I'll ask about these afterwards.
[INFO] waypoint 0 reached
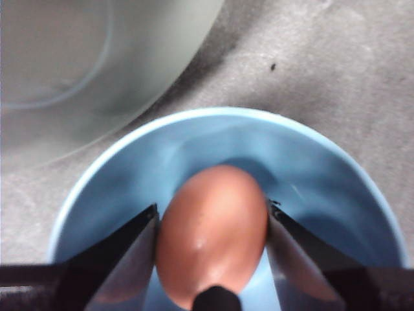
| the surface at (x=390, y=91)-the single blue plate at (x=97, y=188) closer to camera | single blue plate at (x=97, y=188) |
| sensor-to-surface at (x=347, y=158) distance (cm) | 9.6 |
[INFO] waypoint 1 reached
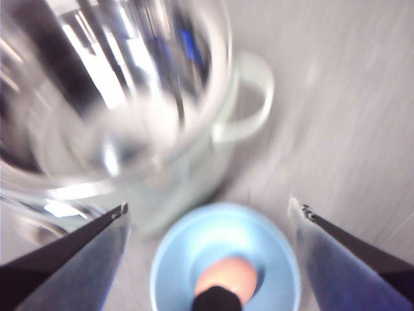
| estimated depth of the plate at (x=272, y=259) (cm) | 27.1 |
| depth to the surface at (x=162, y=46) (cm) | 30.7 |
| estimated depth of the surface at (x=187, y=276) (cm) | 27.9 |
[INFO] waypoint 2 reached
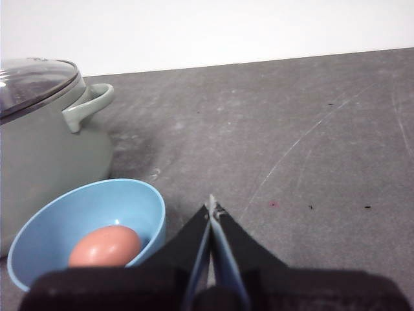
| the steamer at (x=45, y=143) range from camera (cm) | 26.5 |
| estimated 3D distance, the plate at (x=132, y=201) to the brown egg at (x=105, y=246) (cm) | 5.4 |
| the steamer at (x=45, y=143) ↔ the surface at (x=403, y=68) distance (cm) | 62.2 |
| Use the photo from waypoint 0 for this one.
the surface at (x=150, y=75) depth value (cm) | 10.6 |
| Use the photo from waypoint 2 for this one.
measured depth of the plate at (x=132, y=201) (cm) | 28.4 |
